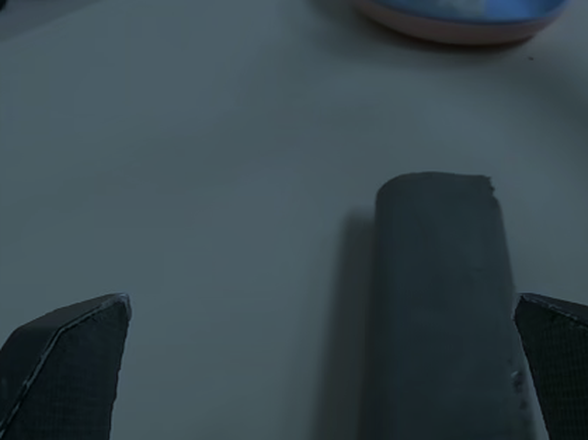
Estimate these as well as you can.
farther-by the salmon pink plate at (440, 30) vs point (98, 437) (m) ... 0.344
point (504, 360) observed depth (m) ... 0.187
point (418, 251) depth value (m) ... 0.231
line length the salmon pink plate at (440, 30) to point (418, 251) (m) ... 0.253
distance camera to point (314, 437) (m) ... 0.206
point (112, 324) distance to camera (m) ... 0.093
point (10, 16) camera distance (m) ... 0.488
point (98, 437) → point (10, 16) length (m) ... 0.510
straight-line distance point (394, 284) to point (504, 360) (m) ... 0.051
